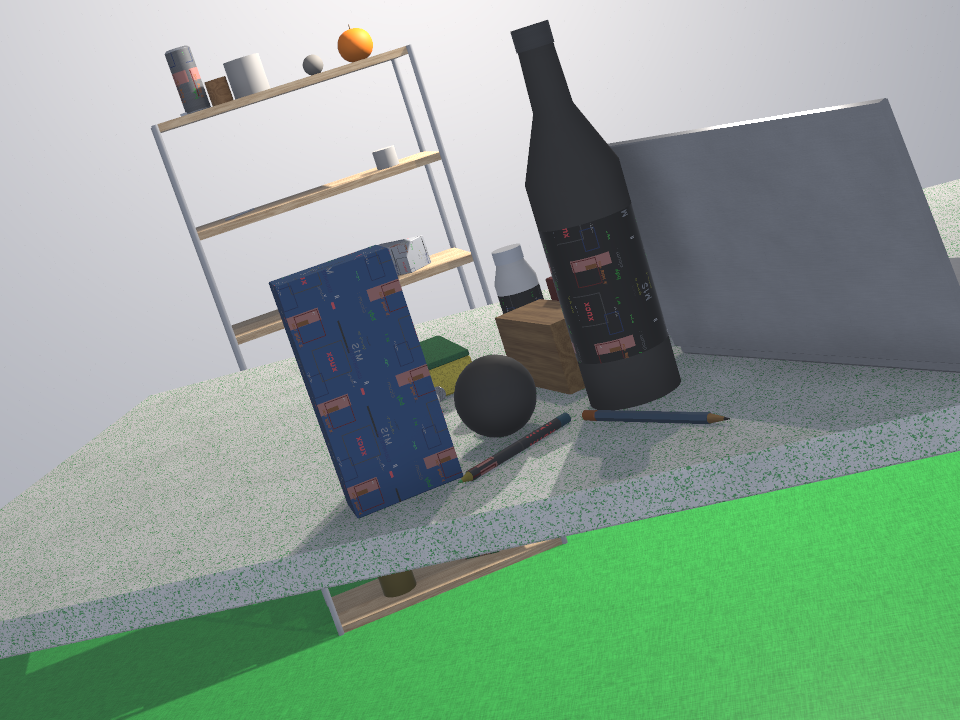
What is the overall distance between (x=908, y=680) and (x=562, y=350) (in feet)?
3.70

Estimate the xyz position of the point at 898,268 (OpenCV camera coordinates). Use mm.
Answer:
(275, -60, 811)

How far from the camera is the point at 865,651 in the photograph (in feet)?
6.52

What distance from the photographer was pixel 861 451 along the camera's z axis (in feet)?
2.59

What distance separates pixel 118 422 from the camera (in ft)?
5.03

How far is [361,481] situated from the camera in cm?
91.0

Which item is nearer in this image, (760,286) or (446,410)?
(760,286)

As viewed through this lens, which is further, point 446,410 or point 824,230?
point 446,410

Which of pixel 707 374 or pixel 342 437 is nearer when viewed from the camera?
pixel 342 437

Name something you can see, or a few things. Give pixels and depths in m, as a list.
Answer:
- bottle (591,241): 0.936 m
- pencil (652,416): 0.913 m

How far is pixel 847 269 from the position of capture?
849 millimetres

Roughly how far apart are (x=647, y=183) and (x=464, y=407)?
0.23 metres

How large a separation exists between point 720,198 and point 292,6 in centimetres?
353.8

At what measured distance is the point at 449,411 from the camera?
3.669 feet

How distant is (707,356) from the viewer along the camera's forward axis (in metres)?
1.04

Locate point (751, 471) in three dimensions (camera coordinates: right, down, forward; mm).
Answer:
(177, 73, 806)

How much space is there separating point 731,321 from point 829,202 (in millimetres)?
180

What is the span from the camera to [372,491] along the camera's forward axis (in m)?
0.91
